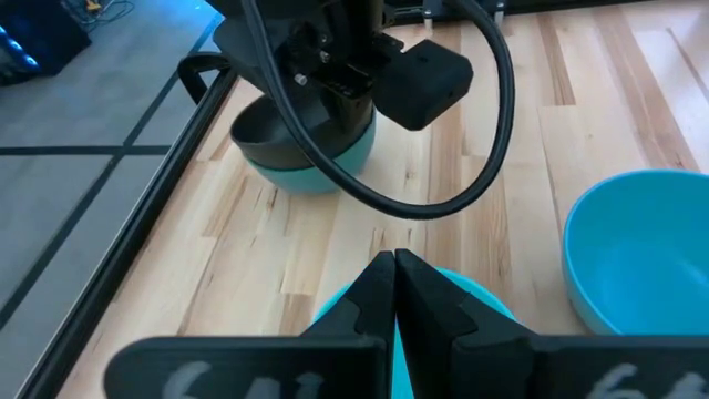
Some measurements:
### Can you tell how far the teal-green bowl at [300, 180] is from the camera? (in centimetres)
35.4

### How far does the spot at pixel [197, 221] lie from the point of view of this shot? (in centimetres)
42.4

### Give me the depth of the spot at pixel [131, 273]. (in centimetres)
39.6

### What distance separates the spot at pixel [427, 275] from the teal-green bowl at [300, 180]? (in centimetres)
28.2

### Which is more close to camera, the spot at pixel [139, 272] or the spot at pixel [378, 284]?
spot at pixel [378, 284]

### So which is further, the spot at pixel [491, 54] or the spot at pixel [64, 58]?
spot at pixel [64, 58]

